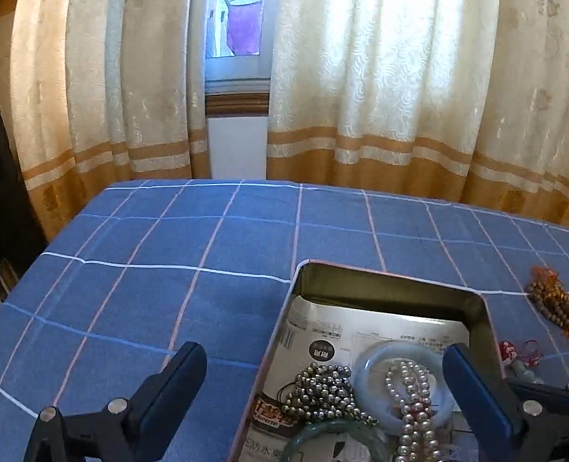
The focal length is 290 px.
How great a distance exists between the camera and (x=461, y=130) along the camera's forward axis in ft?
2.080

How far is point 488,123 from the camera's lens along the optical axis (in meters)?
0.617

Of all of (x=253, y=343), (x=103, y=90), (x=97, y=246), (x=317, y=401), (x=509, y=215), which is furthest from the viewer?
(x=103, y=90)

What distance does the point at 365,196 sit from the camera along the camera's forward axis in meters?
0.397

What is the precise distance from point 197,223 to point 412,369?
276mm

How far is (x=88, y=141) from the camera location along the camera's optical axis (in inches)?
26.99

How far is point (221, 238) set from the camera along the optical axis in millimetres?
310

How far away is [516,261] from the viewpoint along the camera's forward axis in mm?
292

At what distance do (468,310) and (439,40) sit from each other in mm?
692

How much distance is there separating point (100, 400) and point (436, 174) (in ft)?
2.881

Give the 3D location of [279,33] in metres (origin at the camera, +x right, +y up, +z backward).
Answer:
(-0.027, 0.447, -0.540)

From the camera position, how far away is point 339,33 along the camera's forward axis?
55.8 cm

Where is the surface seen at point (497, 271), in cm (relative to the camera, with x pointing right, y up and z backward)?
(25.4, -4.3, -27.6)

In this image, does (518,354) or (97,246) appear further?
(97,246)

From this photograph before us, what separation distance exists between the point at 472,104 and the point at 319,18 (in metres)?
0.434

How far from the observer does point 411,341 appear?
20.0 centimetres

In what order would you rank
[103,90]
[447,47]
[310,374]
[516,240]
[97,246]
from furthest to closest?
[103,90]
[447,47]
[516,240]
[97,246]
[310,374]

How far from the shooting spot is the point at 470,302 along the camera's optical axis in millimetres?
188

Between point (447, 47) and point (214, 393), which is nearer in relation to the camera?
point (214, 393)

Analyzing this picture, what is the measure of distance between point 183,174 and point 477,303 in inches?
26.80

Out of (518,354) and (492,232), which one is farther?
(492,232)

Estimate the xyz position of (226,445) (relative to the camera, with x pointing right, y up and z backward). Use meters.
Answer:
(-0.040, -0.127, -0.137)

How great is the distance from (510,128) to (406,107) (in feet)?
1.112
